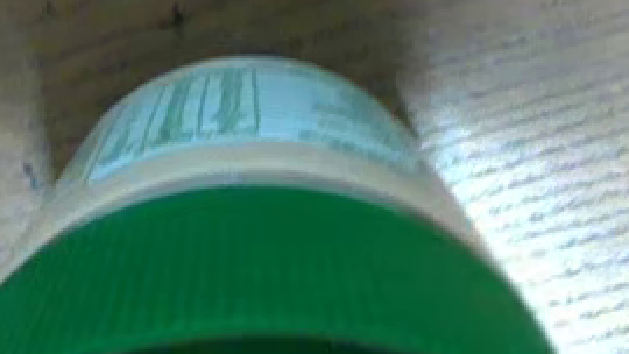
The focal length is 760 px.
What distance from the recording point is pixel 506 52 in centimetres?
13.0

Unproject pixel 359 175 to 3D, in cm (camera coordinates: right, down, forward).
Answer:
(0.5, 0.0, 9.3)

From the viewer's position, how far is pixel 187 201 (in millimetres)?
80

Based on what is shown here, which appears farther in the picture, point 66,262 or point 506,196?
point 506,196

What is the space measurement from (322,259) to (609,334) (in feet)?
0.328

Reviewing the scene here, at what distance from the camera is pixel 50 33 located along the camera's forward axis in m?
0.121

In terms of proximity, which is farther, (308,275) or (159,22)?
(159,22)

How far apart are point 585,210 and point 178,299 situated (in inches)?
3.87

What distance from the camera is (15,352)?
64 millimetres

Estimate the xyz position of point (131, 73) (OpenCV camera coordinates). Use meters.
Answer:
(-0.031, -0.017, 0.125)

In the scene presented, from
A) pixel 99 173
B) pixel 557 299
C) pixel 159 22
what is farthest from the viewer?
pixel 557 299

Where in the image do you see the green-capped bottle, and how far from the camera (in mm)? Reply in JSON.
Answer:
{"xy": [245, 303], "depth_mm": 64}

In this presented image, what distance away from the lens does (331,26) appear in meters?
0.125

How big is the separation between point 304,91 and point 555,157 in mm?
51

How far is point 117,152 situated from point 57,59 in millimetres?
34

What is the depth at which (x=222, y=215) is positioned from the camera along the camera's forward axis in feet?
0.252

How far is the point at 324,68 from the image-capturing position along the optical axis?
0.418ft

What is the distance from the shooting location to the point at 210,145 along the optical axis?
91 mm
